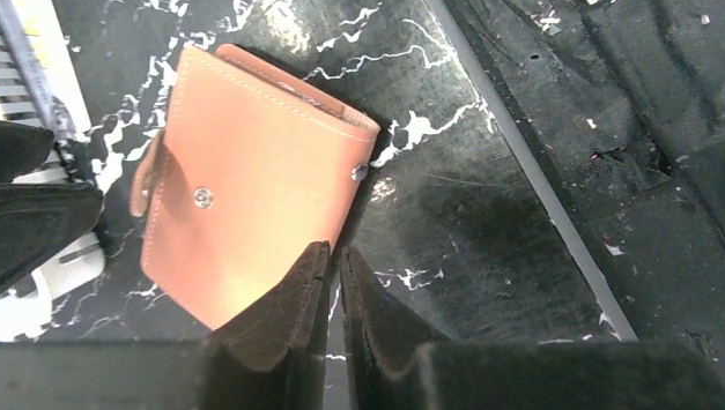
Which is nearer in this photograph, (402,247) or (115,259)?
(402,247)

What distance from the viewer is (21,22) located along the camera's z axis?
0.810ft

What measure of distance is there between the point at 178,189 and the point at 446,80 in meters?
0.11

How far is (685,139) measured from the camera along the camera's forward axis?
0.439 feet

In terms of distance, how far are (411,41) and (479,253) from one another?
0.07 meters

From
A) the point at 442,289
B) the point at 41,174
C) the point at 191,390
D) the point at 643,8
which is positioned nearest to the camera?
the point at 191,390

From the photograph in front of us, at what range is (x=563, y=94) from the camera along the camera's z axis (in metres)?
0.15

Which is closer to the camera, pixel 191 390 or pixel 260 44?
pixel 191 390

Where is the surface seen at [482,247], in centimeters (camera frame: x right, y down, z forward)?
(3.9, 1.4, 16.5)

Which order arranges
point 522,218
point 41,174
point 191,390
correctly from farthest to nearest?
point 41,174, point 522,218, point 191,390

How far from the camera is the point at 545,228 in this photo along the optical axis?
154 millimetres

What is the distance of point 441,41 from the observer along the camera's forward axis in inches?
6.00

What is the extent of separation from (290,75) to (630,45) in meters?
0.10

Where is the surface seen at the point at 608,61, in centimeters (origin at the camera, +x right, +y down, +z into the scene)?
(6.8, -4.0, 14.0)

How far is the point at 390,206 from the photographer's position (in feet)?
0.58

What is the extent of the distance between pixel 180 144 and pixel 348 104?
0.07 m

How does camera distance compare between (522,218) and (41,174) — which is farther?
(41,174)

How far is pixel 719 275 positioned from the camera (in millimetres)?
149

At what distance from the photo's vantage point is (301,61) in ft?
0.58

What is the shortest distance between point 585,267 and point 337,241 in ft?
0.28

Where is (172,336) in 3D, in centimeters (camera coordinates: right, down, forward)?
(-10.0, 6.9, 25.9)

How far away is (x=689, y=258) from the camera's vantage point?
0.15 meters
